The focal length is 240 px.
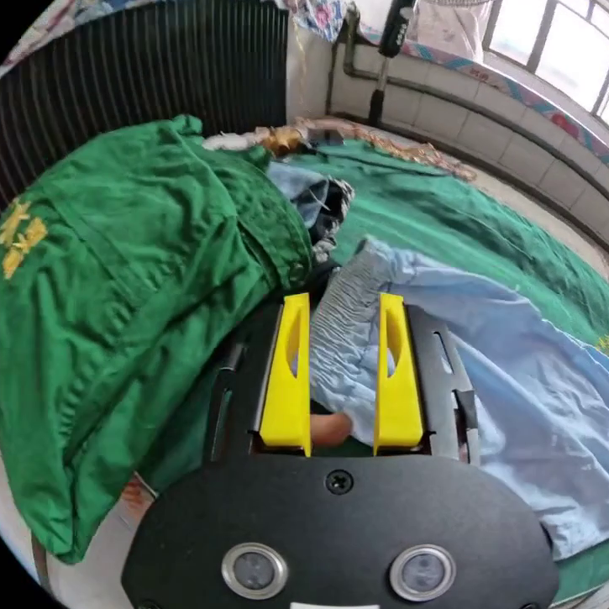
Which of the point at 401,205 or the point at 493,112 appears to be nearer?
the point at 401,205

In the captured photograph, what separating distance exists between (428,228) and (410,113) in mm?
1448

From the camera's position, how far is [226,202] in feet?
0.851

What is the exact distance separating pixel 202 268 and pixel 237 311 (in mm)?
61

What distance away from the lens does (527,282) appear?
1.574 ft

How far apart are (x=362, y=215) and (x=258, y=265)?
1.360 feet

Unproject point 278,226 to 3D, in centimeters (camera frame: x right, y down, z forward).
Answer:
(-3.5, -9.7, 29.0)

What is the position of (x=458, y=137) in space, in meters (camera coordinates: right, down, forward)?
(1.053, -1.227, 1.210)

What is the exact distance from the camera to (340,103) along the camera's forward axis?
5.103 ft

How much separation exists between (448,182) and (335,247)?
1.843ft

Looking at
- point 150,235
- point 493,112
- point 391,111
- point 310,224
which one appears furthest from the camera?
point 391,111

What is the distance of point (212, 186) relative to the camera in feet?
0.849

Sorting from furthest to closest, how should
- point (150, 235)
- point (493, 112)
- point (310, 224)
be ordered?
point (493, 112), point (310, 224), point (150, 235)

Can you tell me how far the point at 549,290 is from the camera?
462 mm

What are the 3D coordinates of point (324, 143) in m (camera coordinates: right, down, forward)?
(0.056, -0.622, 0.794)

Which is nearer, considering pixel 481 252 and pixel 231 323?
pixel 231 323

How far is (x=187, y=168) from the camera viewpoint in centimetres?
27.2

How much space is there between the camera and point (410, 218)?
1.953 feet

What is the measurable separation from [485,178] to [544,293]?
67.5cm

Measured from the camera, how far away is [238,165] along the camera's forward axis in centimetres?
30.3

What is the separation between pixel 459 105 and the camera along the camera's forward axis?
3.386ft

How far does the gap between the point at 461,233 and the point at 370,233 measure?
294 millimetres

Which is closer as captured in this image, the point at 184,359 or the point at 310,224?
the point at 184,359
